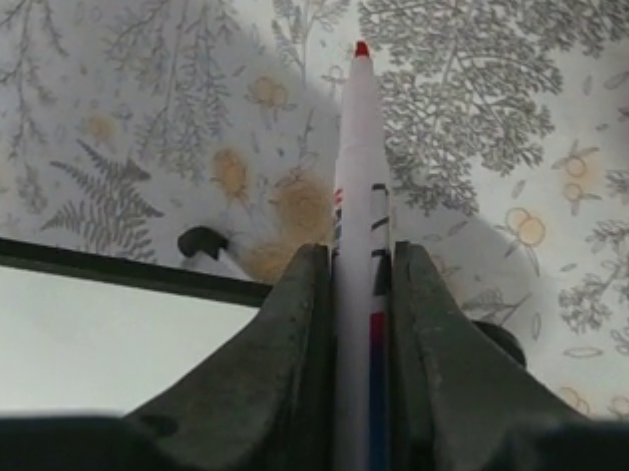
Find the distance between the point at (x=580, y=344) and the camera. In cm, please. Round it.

Maybe 31 cm.

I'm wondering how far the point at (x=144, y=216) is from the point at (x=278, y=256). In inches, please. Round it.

3 in

